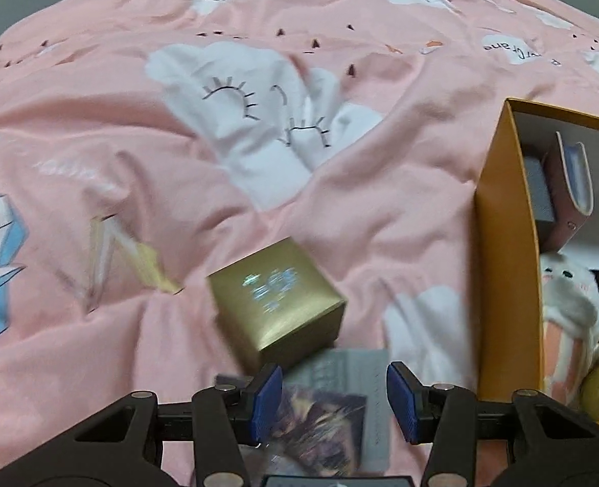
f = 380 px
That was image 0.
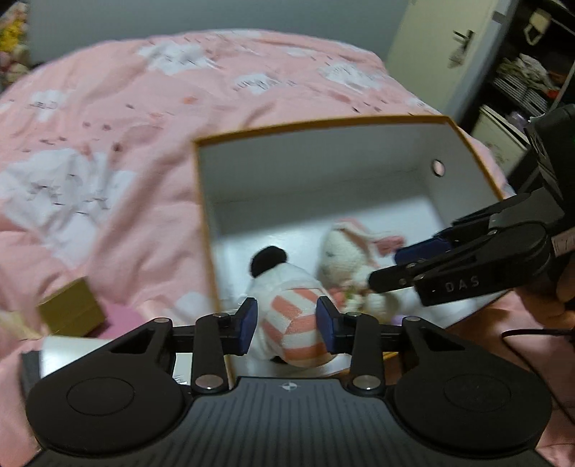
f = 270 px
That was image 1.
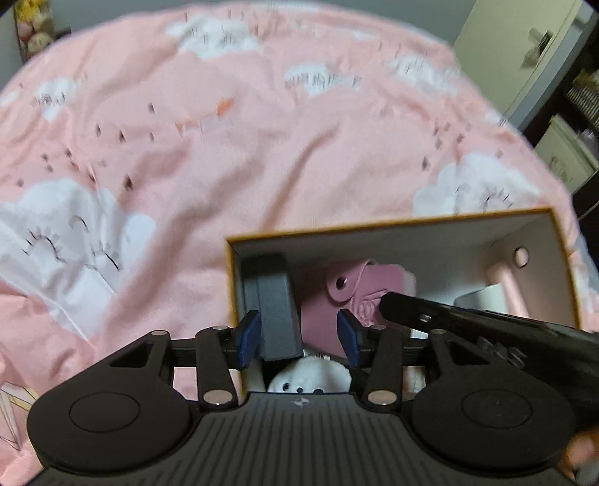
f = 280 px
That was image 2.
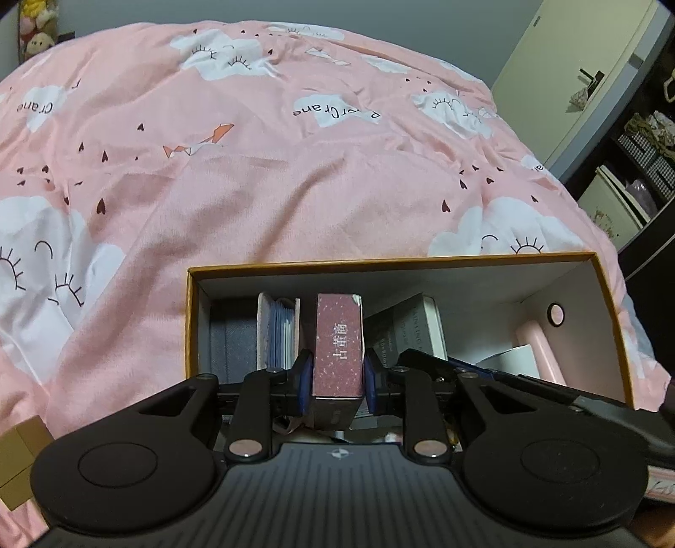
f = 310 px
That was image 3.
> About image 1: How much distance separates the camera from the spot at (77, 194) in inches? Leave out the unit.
10
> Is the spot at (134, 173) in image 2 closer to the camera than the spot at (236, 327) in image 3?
No.
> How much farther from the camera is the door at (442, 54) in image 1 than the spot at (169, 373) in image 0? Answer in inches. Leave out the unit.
50
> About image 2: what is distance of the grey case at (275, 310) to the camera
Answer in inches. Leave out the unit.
8
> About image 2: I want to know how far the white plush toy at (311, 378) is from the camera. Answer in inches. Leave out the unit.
8
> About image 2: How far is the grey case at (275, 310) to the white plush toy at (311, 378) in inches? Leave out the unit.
2
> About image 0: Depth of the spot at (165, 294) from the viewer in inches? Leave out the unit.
10
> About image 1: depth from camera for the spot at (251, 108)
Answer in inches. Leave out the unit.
14
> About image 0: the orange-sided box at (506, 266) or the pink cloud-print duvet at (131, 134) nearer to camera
orange-sided box
